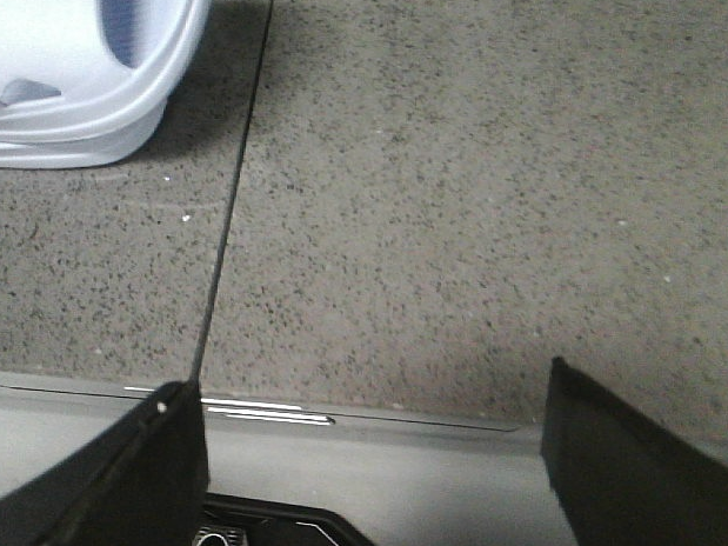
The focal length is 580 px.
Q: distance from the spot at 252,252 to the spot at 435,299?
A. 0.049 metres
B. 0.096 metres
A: B
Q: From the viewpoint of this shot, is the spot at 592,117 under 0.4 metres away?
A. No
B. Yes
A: B
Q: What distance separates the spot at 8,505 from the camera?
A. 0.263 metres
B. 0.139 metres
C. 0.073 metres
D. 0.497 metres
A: C
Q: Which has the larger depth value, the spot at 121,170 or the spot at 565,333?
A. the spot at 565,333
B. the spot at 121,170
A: B
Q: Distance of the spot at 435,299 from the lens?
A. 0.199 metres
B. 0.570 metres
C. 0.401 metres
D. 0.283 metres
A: D
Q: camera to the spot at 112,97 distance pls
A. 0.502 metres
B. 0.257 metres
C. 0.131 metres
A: B
